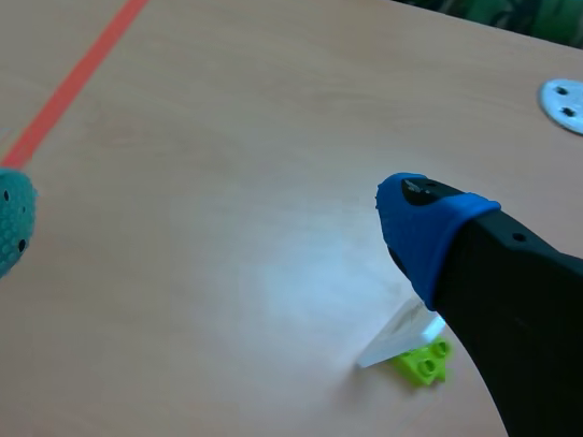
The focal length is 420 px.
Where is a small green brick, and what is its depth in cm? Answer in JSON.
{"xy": [422, 366], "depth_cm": 26.5}
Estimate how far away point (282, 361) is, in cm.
27.9
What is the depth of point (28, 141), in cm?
35.6
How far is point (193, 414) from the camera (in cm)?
25.8
